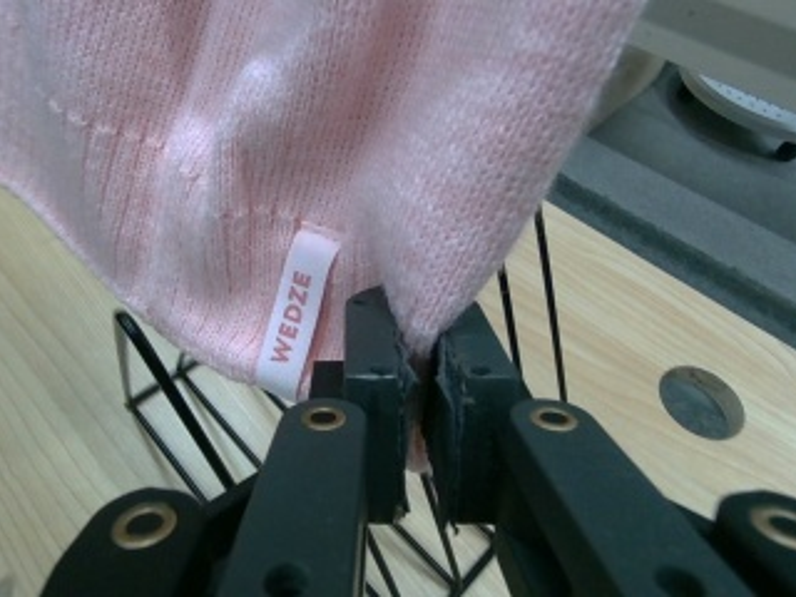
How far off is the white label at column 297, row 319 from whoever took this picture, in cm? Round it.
It's 13 cm away.
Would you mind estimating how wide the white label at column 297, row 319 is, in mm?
Maybe 11 mm.
